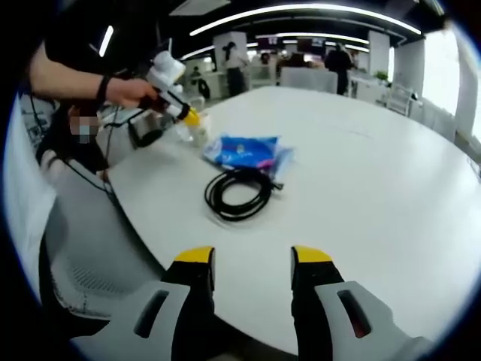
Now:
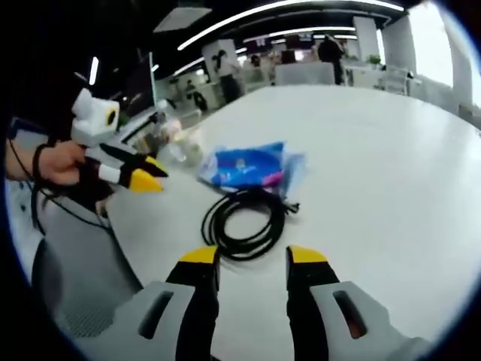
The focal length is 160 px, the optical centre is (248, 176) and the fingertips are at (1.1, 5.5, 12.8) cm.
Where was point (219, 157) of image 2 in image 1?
[224, 142]
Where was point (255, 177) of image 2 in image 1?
[251, 161]
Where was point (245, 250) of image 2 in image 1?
[237, 213]
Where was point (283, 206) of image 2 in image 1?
[271, 184]
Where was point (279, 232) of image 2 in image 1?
[265, 202]
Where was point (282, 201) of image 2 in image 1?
[270, 180]
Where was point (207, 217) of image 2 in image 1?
[208, 187]
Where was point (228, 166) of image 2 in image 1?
[231, 150]
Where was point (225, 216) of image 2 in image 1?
[223, 187]
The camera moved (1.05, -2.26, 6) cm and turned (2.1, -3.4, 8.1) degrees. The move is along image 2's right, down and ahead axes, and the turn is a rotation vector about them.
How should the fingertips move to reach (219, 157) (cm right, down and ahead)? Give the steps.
Match in image 1: (224, 142)
Lens distortion: too large to triangulate
Depth ≈ 29.1 cm
Right of the camera = (x − centre x) × depth / focal length = (219 − 248) × 29.1 / 160 = -5.3 cm
Down from the camera = (y − centre y) × depth / focal length = (157 − 176) × 29.1 / 160 = -3.5 cm
From the fingertips = (right, down, depth) − fingertips = (-5.3, -3.5, 29.1) − (1.1, 5.5, 12.8) = (-6.4, -9.0, 16.3) cm
Would closing now pinch that exact spot? no
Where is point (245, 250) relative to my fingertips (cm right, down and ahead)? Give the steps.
Match in image 1: (237, 213)
Lens distortion: too large to triangulate
Depth ≈ 17.4 cm
Right of the camera ≈ -0.4 cm
Down from the camera ≈ 8.8 cm
From the fingertips = (right, down, depth) − fingertips = (-0.4, 8.8, 17.4) − (1.1, 5.5, 12.8) = (-1.5, 3.3, 4.6) cm
Would closing now pinch that exact spot? no
